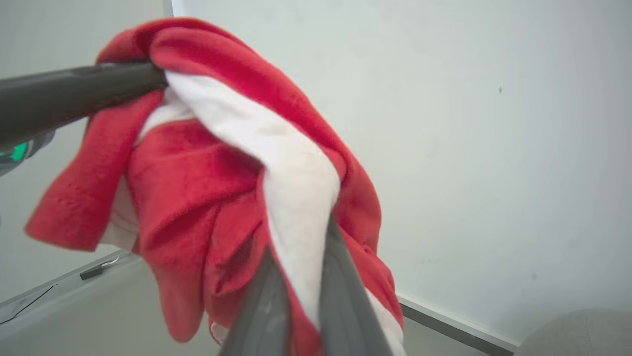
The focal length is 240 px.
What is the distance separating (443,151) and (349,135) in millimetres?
209

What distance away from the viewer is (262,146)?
0.085 meters

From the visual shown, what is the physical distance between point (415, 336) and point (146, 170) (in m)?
0.721

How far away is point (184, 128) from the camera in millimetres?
93

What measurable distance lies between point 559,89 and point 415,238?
370mm

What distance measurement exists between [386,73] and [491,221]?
0.363 m

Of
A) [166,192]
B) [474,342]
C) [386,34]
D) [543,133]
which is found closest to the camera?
[166,192]

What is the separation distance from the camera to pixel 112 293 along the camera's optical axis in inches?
29.67

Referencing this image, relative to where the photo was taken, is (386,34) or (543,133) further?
(386,34)

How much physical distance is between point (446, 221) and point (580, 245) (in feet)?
0.723

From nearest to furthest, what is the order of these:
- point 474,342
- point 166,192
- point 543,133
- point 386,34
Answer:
point 166,192 < point 543,133 < point 386,34 < point 474,342

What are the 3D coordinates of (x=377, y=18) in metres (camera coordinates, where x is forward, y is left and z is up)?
(0.463, -0.119, 0.346)

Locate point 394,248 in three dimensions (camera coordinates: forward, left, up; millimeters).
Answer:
(614, -199, -135)

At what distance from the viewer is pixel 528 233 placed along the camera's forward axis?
44.0 centimetres

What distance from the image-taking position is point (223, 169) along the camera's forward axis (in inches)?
3.69

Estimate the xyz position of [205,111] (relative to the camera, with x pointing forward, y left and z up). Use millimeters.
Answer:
(88, 41, 31)

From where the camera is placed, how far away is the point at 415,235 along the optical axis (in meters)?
0.570

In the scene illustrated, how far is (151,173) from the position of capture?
8.7 centimetres

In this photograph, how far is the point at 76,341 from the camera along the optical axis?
598mm

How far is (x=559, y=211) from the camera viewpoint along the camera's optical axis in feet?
1.323

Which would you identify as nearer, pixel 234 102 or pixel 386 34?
pixel 234 102

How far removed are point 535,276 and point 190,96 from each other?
63.0cm

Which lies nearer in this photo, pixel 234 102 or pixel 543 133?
pixel 234 102
